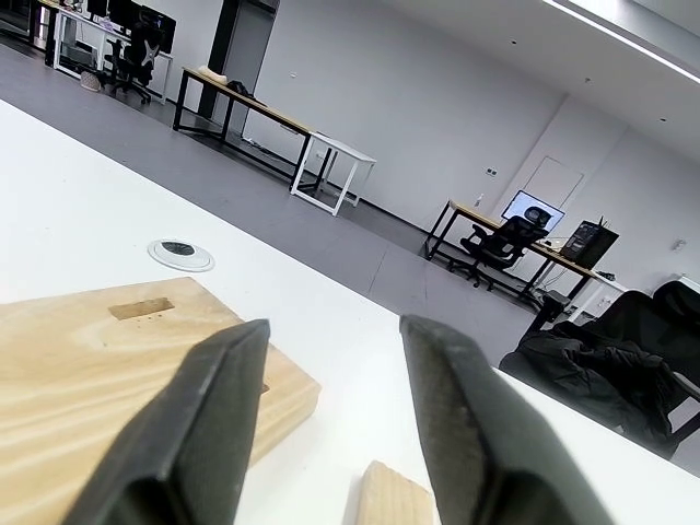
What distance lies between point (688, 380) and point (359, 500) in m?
1.240

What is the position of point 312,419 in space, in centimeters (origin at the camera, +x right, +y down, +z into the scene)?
(-2.1, 7.9, 19.9)

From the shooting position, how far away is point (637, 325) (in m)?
1.019

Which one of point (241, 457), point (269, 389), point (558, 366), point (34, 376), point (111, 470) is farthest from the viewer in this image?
point (558, 366)

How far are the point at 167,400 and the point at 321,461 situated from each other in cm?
14.0

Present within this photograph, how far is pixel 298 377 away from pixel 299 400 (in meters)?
0.015

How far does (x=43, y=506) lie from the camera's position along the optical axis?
0.094m

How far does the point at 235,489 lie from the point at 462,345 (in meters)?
0.058

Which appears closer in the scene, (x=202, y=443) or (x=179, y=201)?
(x=202, y=443)

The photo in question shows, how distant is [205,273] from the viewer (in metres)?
0.293

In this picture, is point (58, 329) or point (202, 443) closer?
point (202, 443)

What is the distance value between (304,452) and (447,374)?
139mm

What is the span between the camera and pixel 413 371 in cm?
8.6

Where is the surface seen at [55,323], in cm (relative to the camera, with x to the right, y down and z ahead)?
(-13.1, 1.6, 14.8)

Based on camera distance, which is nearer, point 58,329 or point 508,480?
point 508,480

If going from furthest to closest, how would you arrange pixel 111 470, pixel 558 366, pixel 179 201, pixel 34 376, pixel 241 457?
pixel 558 366
pixel 179 201
pixel 34 376
pixel 241 457
pixel 111 470

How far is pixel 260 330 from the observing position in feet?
0.290

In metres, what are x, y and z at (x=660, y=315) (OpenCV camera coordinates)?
(0.947, 0.085, 0.998)

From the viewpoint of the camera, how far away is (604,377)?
91.9 cm

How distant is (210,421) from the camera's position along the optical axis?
61mm

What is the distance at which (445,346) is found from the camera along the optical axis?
7.3 cm

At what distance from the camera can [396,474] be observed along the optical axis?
17.0cm

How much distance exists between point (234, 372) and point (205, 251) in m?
0.281
